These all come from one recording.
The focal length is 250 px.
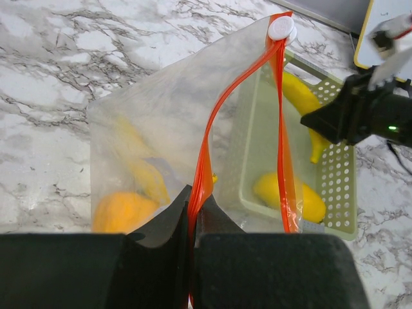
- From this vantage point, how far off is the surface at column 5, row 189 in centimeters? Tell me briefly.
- Maybe 29.2 centimeters.
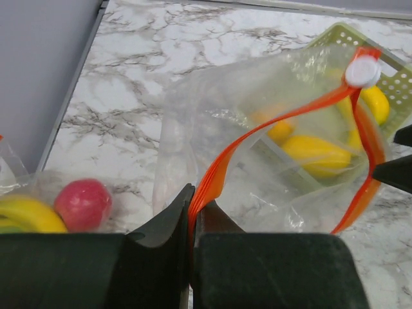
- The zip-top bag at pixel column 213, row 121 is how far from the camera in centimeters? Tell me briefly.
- 47.2 centimeters or so.
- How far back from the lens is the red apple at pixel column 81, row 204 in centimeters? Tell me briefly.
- That's 35.4 centimeters.
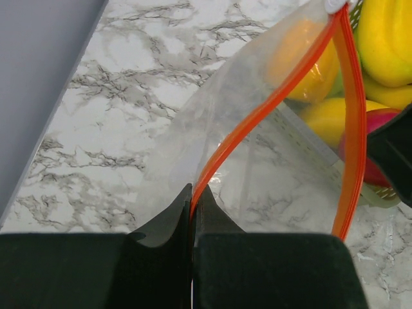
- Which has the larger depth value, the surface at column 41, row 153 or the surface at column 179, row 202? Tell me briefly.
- The surface at column 41, row 153 is the farther one.
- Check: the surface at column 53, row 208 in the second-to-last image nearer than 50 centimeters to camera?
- Yes.
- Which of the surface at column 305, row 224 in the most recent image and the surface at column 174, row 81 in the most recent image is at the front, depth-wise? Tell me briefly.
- The surface at column 305, row 224 in the most recent image.
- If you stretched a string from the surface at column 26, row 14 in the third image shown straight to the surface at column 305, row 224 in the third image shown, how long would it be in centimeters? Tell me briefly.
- Looks like 49.7 centimeters.
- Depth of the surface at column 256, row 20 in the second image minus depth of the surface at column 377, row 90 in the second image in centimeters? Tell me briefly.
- Around 12.8 centimeters deeper.
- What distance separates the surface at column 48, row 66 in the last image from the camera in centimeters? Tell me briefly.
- Looks like 42.5 centimeters.
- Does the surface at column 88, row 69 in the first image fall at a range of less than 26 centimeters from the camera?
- No.
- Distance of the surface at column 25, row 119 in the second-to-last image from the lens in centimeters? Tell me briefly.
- It's 44.2 centimeters away.
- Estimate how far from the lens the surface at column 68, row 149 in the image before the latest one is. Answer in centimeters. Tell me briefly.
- Approximately 46.6 centimeters.
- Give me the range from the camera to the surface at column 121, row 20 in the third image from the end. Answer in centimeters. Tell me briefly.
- I'd say 42.4 centimeters.
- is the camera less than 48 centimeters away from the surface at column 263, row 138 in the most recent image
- Yes.
